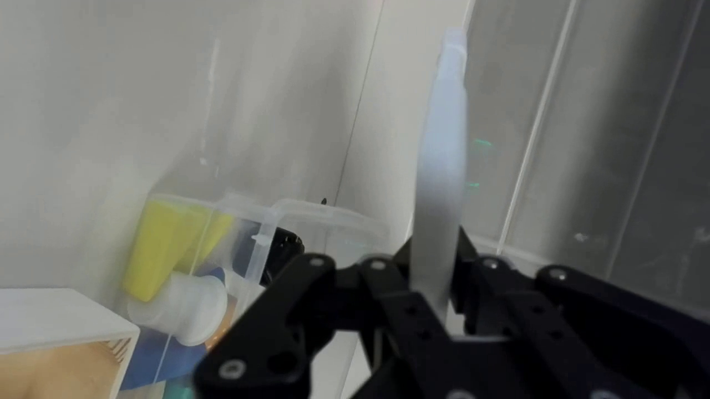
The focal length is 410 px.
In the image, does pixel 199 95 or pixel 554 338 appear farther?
pixel 199 95

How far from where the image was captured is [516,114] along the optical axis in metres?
0.451

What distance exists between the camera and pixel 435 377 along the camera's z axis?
0.074 metres

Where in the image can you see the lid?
(441, 138)

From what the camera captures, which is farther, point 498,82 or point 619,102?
point 498,82

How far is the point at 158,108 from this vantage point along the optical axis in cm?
25.7

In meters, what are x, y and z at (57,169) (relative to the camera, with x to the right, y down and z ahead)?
(-0.158, -0.017, 0.215)

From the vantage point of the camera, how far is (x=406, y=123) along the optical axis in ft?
1.593

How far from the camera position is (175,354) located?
28.7cm

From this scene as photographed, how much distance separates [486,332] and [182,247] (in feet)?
0.685

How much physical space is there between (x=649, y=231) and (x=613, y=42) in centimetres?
19.6

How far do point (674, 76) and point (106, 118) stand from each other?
48.9cm

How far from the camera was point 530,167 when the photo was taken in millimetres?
443

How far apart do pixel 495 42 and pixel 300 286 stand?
0.441 meters

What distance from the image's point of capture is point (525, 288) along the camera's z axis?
0.115 m

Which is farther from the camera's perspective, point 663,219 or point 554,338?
point 663,219

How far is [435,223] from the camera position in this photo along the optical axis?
123 millimetres

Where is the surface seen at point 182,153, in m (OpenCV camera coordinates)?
(-0.122, -0.034, 0.284)
